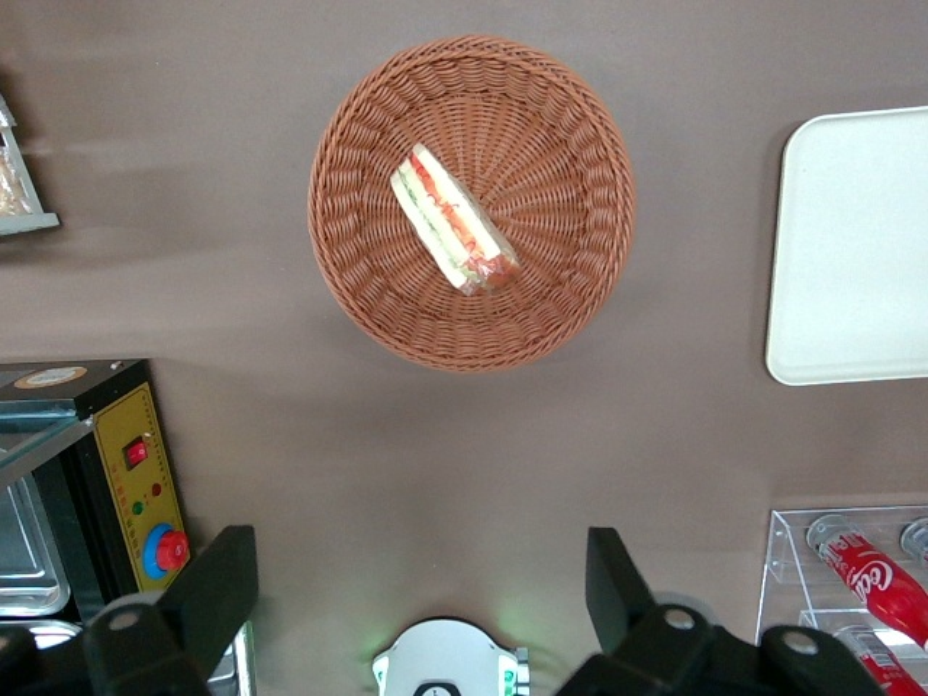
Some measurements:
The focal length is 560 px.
Prompt: Before I do anything, I need to know how wide the basket is.
Response: 29.0 cm

Prompt: Depth reading at the basket?
Response: 54.4 cm

Prompt: How far are the sandwich located at x=453, y=218 and the basket located at x=573, y=289 from each other?
Response: 14.8 cm

